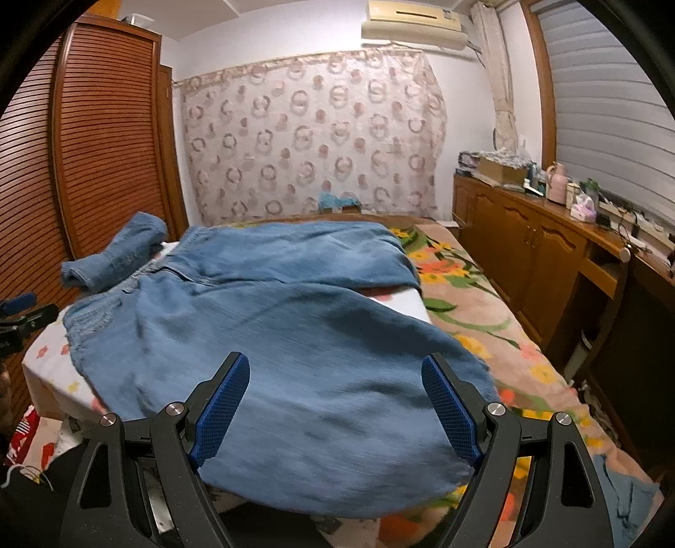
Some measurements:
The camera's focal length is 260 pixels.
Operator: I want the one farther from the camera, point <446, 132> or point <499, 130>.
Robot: point <446, 132>
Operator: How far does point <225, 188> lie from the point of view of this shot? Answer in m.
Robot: 2.15
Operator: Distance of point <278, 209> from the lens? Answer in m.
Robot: 2.23
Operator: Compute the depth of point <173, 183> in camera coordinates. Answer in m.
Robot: 1.34
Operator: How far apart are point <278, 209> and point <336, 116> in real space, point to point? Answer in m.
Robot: 0.94
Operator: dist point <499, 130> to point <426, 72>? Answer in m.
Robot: 0.76
